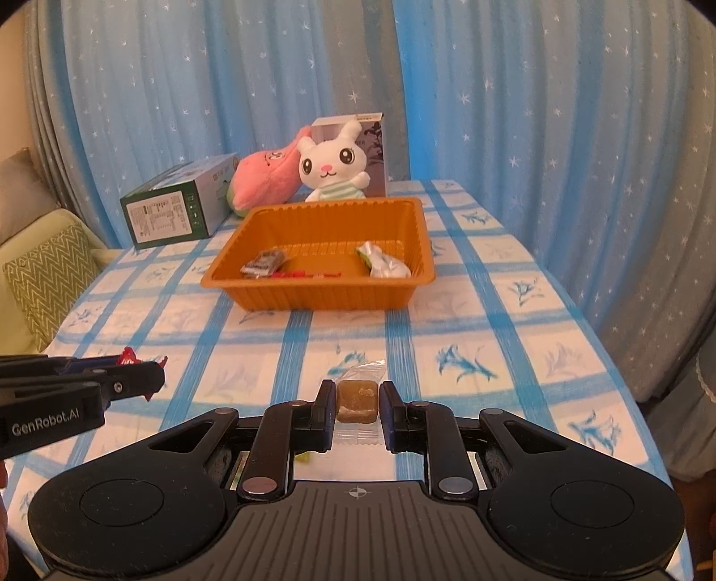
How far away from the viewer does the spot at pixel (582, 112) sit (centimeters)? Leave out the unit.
55.0
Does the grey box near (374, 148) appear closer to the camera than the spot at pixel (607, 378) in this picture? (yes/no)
No.
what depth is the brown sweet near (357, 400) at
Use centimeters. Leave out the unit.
12.5
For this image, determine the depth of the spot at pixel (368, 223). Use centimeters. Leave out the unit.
50.7
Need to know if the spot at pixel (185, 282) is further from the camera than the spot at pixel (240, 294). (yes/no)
Yes.
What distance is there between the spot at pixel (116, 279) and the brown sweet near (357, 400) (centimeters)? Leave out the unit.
63.0
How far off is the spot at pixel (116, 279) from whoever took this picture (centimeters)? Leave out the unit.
53.1
